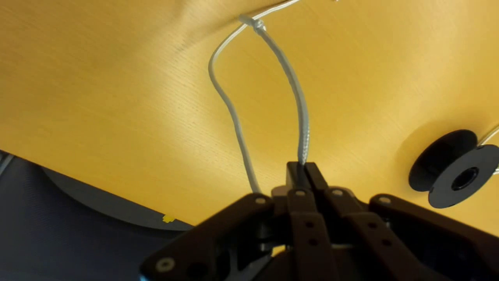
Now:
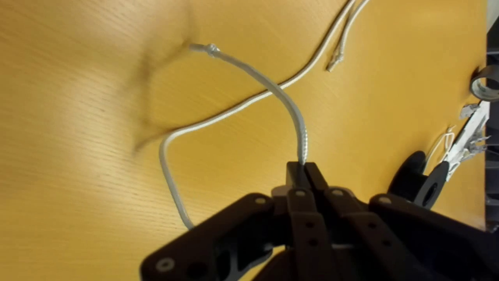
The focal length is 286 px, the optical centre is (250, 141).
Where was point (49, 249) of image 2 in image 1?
[69, 89]
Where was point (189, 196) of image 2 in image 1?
[180, 84]
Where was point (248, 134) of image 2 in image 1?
[240, 43]
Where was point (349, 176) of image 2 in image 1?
[360, 125]
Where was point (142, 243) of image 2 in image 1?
[139, 112]
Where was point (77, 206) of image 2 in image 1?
[89, 61]
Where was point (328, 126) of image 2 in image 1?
[334, 60]
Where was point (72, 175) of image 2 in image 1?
[85, 34]
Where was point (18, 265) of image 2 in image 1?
[49, 93]
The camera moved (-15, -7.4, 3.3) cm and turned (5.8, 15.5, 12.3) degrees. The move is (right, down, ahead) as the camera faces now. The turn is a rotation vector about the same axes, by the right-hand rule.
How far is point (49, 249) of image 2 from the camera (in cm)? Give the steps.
In image 1: (69, 89)
Lens distortion: small
With the camera's turn undone = (69, 89) rotated by (-5.8, -15.5, -12.3) degrees = (-69, 168)
Parallax in x = -69 − 49 = -118 px
Pixels from centre = -69 − 250 = -319 px
Depth = (focal length × move right − pixels from centre × move ahead) / parallax = (286 × (-15) − (-319) × 3.3) / (-118) = (-4290 − (-1052.7)) / (-118) = -3237.3 / (-118) = 27.4 cm
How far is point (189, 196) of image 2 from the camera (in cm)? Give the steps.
In image 1: (180, 84)
Lens distortion: small
With the camera's turn undone = (180, 84) rotated by (-5.8, -15.5, -12.3) degrees = (83, 135)
Parallax in x = 83 − 189 = -106 px
Pixels from centre = 83 − 250 = -167 px
Depth = (focal length × move right − pixels from centre × move ahead) / parallax = (286 × (-15) − (-167) × 3.3) / (-106) = (-4290 − (-551.1)) / (-106) = -3738.9 / (-106) = 35.3 cm
